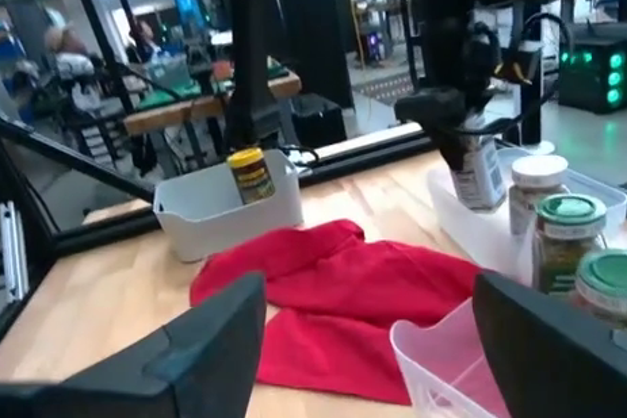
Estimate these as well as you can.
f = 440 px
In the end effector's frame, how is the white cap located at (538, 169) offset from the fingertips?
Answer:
16.3 cm to the right, then 3.9 cm down, then 26.6 cm forward
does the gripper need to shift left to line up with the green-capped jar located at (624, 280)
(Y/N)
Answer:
N
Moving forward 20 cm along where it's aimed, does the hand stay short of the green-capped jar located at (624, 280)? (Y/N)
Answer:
N
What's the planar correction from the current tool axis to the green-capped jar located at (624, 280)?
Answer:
14.0 cm to the right, then 5.5 cm down
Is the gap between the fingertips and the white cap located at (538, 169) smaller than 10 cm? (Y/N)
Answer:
N
